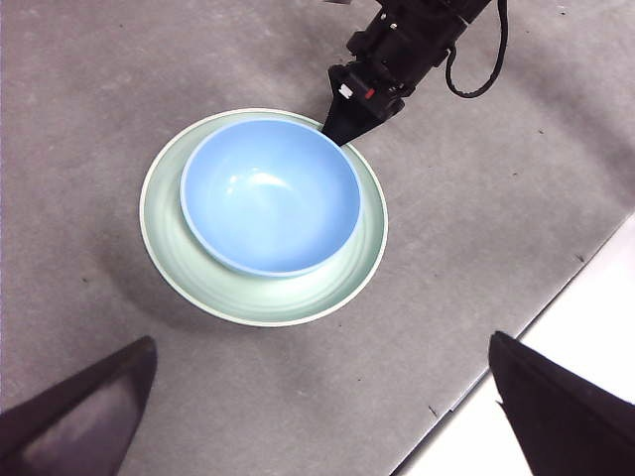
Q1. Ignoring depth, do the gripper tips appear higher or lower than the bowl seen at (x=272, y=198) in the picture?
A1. lower

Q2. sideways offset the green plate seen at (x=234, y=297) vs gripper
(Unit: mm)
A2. left 68 mm

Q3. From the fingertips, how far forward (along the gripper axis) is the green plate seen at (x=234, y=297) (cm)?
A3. approximately 19.4 cm

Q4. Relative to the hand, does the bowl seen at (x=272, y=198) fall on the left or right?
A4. left

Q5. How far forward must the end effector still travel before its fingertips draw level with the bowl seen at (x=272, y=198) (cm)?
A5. approximately 27.8 cm

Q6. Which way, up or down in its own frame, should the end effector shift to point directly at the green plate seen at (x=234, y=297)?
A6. down

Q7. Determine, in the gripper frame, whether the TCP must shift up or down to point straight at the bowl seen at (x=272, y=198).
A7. down

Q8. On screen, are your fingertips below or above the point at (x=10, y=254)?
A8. below

